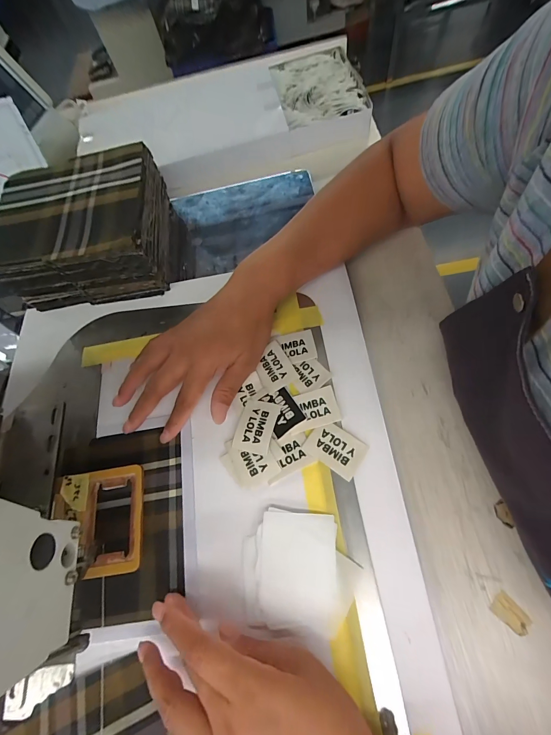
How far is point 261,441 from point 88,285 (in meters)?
0.254

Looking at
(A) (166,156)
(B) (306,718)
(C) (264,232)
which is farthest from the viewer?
(A) (166,156)

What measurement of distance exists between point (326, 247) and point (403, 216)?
0.107m

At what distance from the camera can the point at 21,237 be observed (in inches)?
12.61

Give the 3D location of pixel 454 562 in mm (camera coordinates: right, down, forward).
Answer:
(144, 157, 251)

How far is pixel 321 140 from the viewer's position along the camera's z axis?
449 mm

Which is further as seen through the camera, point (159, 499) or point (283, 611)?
point (159, 499)

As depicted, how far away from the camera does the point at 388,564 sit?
244 mm

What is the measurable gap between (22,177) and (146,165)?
0.153 m

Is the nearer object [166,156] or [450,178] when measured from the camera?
[450,178]

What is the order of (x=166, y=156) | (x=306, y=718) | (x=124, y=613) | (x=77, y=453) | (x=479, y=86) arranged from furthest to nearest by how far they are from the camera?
(x=166, y=156)
(x=77, y=453)
(x=124, y=613)
(x=479, y=86)
(x=306, y=718)

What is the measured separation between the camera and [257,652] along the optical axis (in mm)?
210

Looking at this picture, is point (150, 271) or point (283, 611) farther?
point (150, 271)

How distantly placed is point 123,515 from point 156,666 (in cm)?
11.2

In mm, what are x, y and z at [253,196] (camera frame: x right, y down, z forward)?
(-29, -224, 410)

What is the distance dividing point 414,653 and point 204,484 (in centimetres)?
19.8

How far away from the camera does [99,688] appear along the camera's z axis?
0.231m

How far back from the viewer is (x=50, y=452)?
0.281 metres

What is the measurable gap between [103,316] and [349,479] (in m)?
0.326

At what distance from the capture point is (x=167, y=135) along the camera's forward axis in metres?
0.651

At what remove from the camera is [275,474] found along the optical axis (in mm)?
273

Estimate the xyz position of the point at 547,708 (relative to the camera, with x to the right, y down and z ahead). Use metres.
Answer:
(0.185, 0.232, 0.213)

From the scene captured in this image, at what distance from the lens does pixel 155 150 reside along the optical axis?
2.244ft
